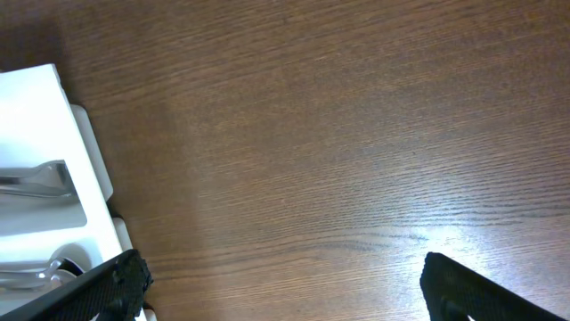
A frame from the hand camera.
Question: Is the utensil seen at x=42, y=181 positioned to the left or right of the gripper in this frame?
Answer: left

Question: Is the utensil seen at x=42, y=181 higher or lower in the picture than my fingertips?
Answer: higher

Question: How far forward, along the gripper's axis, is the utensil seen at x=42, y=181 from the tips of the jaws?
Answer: 15.3 centimeters

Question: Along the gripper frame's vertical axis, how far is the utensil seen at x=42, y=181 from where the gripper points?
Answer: down by 5.4 centimeters

